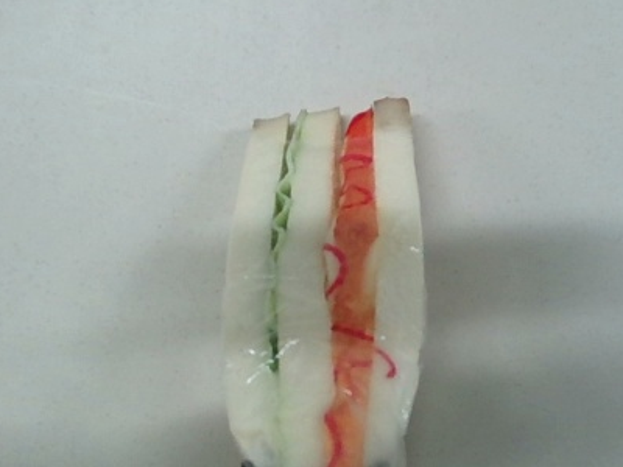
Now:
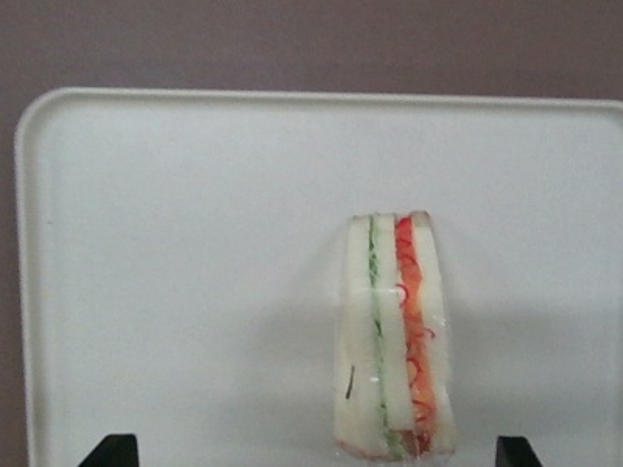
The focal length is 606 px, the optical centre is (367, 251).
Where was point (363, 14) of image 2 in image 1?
out of view
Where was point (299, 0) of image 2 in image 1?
out of view
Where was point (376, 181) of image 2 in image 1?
[317, 43]
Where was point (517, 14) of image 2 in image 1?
out of view
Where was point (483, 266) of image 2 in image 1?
[524, 186]
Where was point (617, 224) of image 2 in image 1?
out of view
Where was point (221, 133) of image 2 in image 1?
out of view
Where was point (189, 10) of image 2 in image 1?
out of view
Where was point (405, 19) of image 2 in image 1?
out of view
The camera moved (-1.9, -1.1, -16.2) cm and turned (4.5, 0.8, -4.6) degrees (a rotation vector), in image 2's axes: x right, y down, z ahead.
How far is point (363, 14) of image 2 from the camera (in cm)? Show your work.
Match in image 1: out of view, so can't triangulate
Depth by eye: about 35.5 cm
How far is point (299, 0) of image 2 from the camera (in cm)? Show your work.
Match in image 1: out of view, so can't triangulate
Depth by eye: about 35.2 cm
